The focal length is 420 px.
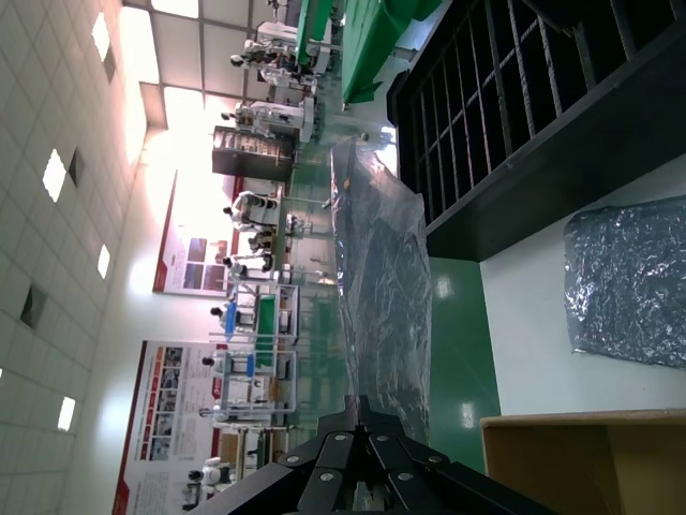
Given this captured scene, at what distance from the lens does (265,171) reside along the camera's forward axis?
8.610 meters

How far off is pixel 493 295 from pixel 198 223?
8402 mm

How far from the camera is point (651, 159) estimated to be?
1.362 ft

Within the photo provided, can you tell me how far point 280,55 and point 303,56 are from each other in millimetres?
881

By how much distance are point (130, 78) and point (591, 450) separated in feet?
29.858

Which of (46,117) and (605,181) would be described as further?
(46,117)

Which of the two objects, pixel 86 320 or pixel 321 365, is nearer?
pixel 321 365

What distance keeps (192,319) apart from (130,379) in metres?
1.424

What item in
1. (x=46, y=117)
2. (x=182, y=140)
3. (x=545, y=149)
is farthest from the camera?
(x=182, y=140)

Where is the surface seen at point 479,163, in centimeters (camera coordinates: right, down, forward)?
(18.4, -12.1, 55.3)

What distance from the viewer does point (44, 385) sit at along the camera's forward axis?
18.566 feet

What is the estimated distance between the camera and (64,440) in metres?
6.364

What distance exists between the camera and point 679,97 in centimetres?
32.8

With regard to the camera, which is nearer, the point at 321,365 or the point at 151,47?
the point at 321,365

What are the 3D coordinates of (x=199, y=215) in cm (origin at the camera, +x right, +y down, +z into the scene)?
(-284.7, -82.1, 853.8)

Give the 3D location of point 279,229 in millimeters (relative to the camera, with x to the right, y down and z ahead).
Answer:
(-704, -306, 4880)

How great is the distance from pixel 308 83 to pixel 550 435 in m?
6.718

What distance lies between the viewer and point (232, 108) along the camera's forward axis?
8.834m

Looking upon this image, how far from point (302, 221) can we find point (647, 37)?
22.814 feet

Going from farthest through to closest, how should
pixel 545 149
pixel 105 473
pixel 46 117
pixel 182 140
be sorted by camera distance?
1. pixel 182 140
2. pixel 105 473
3. pixel 46 117
4. pixel 545 149

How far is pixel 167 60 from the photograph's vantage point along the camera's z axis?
7.849 metres

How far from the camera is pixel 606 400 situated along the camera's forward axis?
0.463m

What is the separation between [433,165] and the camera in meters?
0.674
